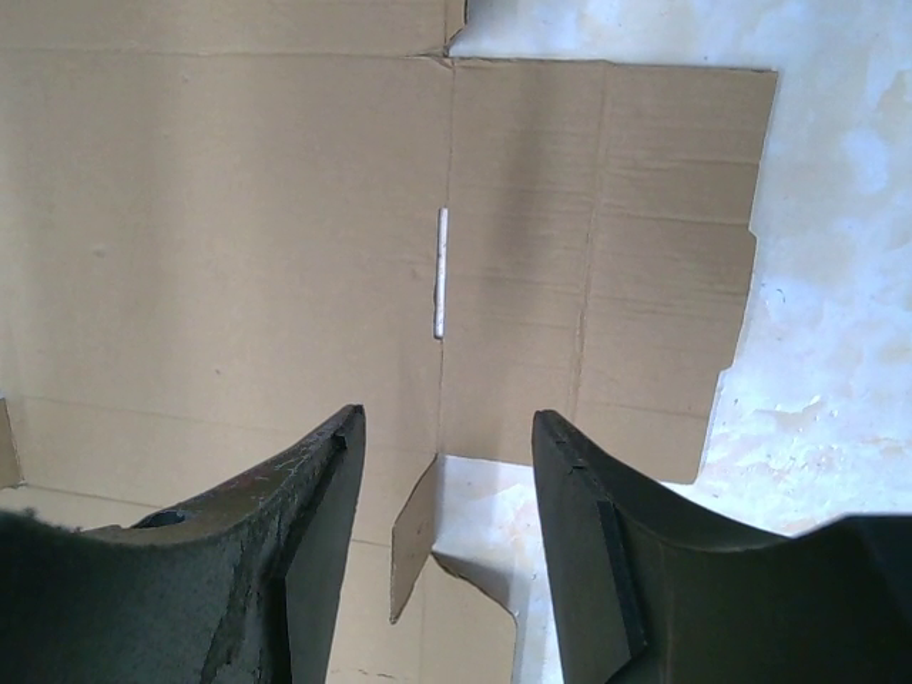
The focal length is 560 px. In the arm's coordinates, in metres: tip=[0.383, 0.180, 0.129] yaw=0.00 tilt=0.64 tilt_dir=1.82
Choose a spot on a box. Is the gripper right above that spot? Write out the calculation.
Box: pixel (230, 174)
Going straight down, the gripper lands at: (488, 330)
Gap right in the picture ≈ -0.121 m
Gap up in the picture ≈ 0.068 m
Picture right, in the arm's axes = (cos(yaw), sin(yaw)) = (cos(0.00), sin(0.00)) = (1.000, 0.000)
Picture up, in the arm's axes = (-sin(yaw), cos(yaw)) = (0.000, 1.000)
Move = gap right × picture right + gap up × picture up = -0.121 × (1.000, 0.000) + 0.068 × (0.000, 1.000) = (-0.121, 0.068) m
Goal = tip + move = (0.383, 0.180) + (-0.121, 0.068) = (0.262, 0.248) m
Distance to move = √((-0.121)² + 0.068²) = 0.139 m
Lined up (within 0.02 m)? 0.139 ≥ 0.02, so no
